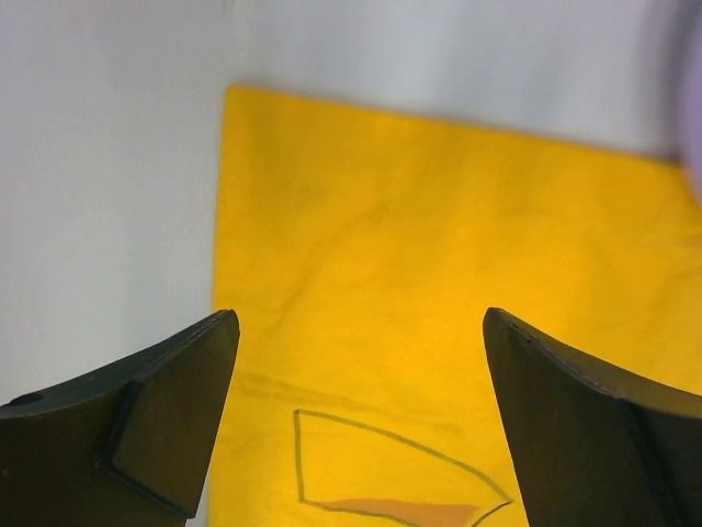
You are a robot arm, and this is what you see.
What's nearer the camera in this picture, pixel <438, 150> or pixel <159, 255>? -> pixel <438, 150>
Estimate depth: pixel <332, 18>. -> 205 millimeters
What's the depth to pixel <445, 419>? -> 288 millimeters
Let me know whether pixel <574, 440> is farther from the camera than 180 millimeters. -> no
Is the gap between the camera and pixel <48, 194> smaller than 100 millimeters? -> no
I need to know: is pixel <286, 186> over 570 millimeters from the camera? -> no
